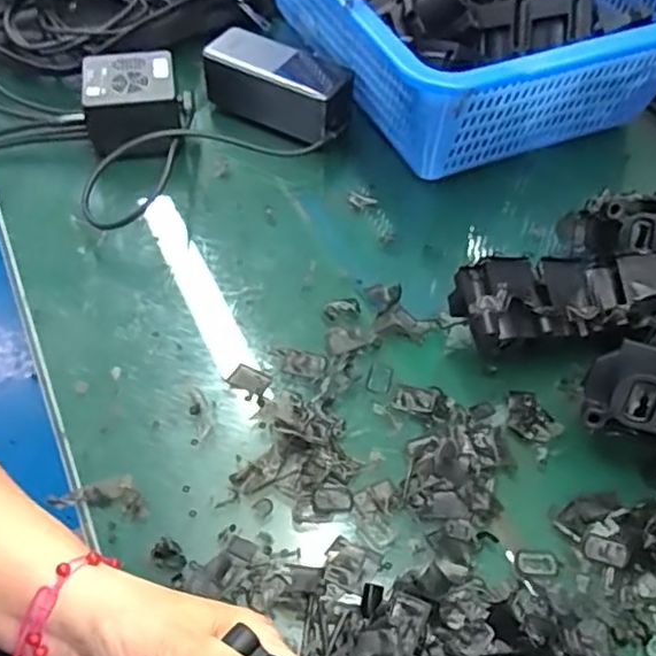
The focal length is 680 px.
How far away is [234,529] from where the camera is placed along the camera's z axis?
390mm

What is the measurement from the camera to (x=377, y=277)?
1.752 ft

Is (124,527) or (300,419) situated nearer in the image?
(124,527)

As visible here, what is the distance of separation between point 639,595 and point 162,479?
28.5 cm

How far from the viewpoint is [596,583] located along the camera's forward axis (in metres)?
0.378

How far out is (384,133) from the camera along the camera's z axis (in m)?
0.641

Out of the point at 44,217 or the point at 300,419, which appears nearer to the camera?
the point at 300,419

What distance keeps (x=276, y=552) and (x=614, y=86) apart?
47.2 cm

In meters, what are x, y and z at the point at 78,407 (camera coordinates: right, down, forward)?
(-0.166, 0.054, 0.446)

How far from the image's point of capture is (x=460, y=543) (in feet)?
1.275

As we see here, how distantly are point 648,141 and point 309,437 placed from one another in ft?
1.517

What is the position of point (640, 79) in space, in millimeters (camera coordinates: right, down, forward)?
(260, -202, 608)

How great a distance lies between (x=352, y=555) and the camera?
382 mm

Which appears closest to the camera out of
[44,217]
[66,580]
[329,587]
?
[66,580]

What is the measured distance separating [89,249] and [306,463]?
259 mm

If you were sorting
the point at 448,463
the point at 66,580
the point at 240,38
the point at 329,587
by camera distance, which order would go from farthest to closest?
the point at 240,38 > the point at 448,463 > the point at 329,587 > the point at 66,580

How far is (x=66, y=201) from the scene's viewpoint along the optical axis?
585 millimetres

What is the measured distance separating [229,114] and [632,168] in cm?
37.2

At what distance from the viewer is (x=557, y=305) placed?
453 mm

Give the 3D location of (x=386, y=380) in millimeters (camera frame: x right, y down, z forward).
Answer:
(40, 38, 471)

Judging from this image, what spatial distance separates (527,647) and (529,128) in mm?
421

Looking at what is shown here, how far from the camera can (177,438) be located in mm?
431

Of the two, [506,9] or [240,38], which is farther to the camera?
[240,38]
